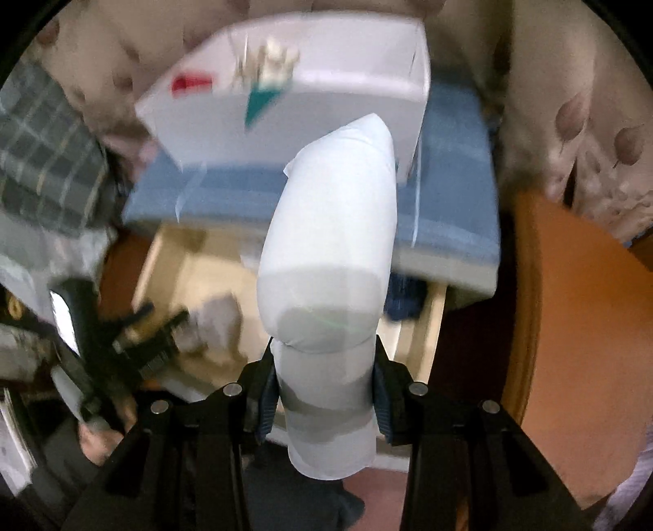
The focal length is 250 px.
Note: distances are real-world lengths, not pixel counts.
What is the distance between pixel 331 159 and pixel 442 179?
19.6 centimetres

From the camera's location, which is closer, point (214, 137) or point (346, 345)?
point (346, 345)

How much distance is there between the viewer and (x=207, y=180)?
25.9 centimetres

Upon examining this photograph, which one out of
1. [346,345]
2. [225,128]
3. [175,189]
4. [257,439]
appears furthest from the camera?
[175,189]

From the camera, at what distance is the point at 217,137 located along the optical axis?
0.691ft

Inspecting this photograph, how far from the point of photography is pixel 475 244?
204 millimetres

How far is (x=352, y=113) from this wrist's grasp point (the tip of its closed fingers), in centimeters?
16.0

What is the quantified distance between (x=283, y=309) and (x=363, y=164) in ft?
0.207

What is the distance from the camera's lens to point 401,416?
2.69 inches

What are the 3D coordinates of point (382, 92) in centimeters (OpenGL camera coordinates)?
(4.0, 12.0, -12.7)

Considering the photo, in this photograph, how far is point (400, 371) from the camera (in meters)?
0.090

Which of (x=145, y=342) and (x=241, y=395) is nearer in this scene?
(x=241, y=395)

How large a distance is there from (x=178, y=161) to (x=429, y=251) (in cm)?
31.2

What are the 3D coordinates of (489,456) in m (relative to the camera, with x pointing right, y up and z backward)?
(0.046, -0.048, -0.043)

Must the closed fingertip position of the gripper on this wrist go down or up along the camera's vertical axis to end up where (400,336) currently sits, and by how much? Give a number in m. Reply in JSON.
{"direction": "down", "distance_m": 0.045}

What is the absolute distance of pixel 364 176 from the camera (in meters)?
0.090

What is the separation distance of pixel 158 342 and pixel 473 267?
32.6cm

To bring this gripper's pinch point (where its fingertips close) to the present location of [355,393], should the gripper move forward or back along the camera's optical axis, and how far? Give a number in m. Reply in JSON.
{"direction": "back", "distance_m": 0.038}

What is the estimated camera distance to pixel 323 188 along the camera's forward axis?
0.086m

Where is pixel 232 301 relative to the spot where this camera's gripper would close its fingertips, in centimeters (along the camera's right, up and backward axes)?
(-13.5, 0.2, -23.5)

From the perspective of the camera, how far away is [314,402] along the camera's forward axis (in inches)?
3.51

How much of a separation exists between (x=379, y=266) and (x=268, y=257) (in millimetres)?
39

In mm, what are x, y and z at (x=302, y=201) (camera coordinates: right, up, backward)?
(-6, 28, -87)

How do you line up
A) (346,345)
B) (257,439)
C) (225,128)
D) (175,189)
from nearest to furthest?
(257,439) → (346,345) → (225,128) → (175,189)

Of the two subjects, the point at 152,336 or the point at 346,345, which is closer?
the point at 346,345

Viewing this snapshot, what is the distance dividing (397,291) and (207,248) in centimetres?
31.5

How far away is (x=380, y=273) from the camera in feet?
0.291
